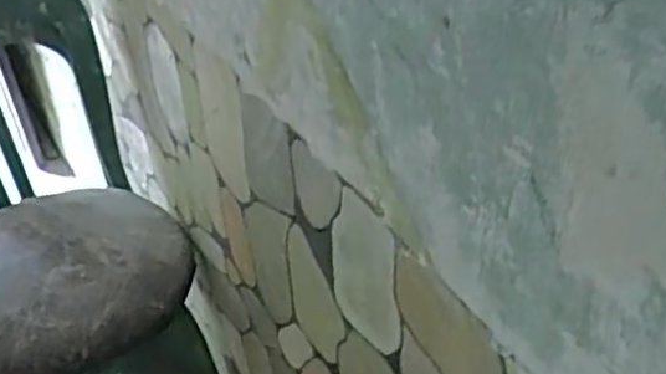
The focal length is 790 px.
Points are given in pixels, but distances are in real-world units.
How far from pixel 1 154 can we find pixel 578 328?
1.057 meters

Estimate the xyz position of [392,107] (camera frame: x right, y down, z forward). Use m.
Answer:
(0.042, -0.057, 0.564)

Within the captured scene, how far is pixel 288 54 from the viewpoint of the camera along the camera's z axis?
2.222 ft

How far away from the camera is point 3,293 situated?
1076mm

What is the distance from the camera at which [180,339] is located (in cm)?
125.8

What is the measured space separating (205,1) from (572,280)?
48.4 centimetres

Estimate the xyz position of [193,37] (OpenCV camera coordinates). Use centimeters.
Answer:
(-15.4, -16.4, 85.9)

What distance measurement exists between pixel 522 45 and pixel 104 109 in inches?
38.05

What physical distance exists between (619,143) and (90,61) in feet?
3.293

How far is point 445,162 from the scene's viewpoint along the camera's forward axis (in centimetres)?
52.1

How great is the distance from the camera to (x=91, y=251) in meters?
1.125

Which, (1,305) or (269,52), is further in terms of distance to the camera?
(1,305)

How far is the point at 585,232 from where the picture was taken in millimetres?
422

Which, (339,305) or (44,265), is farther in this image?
(44,265)

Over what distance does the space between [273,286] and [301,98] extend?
1.184 feet

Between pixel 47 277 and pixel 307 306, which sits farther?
pixel 47 277

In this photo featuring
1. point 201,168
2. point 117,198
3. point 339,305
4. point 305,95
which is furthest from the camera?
point 117,198

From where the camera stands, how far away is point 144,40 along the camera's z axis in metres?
1.045

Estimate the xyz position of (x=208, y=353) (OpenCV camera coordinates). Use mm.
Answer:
(-207, 275, 1292)

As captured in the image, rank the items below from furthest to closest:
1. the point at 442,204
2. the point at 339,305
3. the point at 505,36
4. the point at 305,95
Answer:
the point at 339,305 → the point at 305,95 → the point at 442,204 → the point at 505,36

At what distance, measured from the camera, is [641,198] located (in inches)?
15.15

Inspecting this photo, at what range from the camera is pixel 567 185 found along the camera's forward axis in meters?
0.424

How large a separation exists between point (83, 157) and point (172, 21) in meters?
1.297
